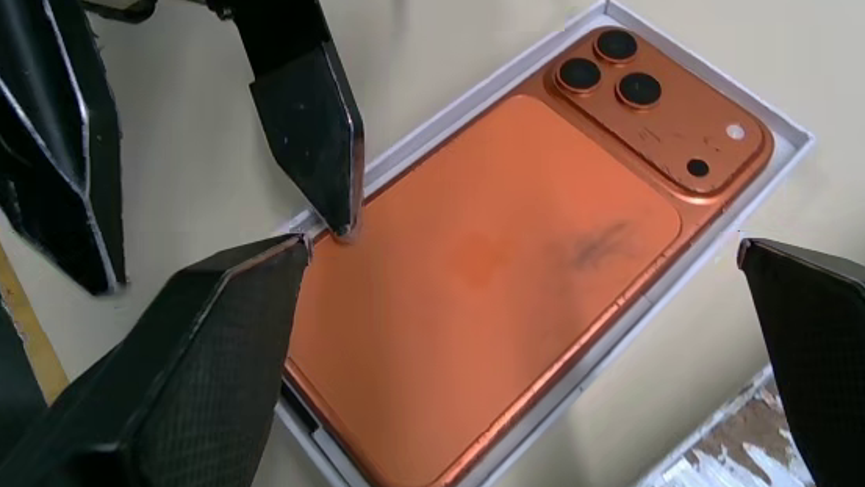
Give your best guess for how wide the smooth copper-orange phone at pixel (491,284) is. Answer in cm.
7.4 cm
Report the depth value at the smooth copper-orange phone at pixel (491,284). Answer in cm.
16.6 cm
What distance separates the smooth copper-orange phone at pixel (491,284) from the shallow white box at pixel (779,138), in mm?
122 mm
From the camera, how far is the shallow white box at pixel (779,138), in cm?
21.6 cm
